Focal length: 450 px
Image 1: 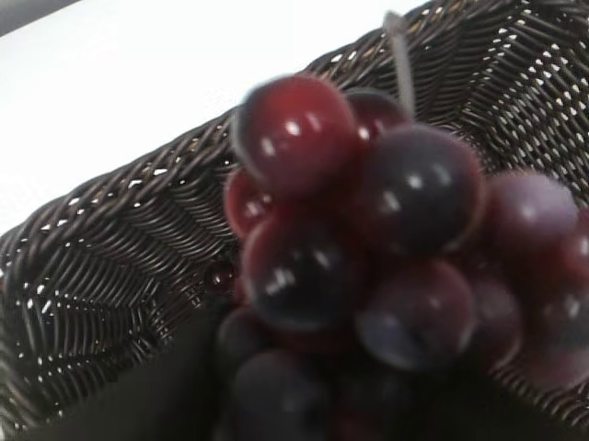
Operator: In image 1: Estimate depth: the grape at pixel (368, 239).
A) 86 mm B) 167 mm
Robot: A) 86 mm
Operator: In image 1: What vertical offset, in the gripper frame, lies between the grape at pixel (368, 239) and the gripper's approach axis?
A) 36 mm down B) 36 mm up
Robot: B) 36 mm up
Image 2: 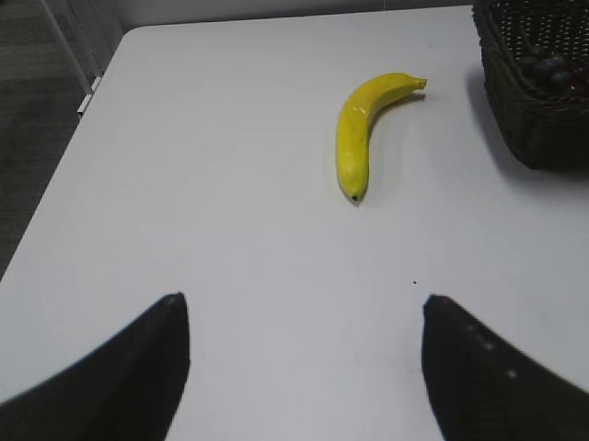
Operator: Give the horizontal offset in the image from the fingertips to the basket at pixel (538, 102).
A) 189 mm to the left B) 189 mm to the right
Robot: B) 189 mm to the right
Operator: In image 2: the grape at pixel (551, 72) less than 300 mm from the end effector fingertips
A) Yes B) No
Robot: B) No
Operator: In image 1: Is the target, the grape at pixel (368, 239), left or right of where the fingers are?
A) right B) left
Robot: A) right
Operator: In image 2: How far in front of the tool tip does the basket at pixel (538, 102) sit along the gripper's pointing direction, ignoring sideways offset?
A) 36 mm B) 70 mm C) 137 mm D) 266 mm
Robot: D) 266 mm
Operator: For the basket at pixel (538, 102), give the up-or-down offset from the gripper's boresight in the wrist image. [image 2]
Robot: 19 mm up
